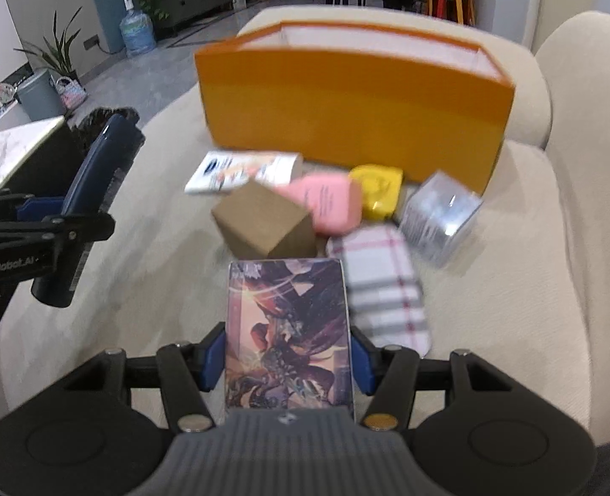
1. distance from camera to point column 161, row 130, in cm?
39.9 cm.
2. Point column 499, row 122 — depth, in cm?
20.1 cm.
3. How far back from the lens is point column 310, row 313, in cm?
12.6 cm.
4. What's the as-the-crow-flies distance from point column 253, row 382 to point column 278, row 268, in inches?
1.9 in.
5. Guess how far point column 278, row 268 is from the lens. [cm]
13.5 cm.
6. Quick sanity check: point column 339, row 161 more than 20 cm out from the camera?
Yes.
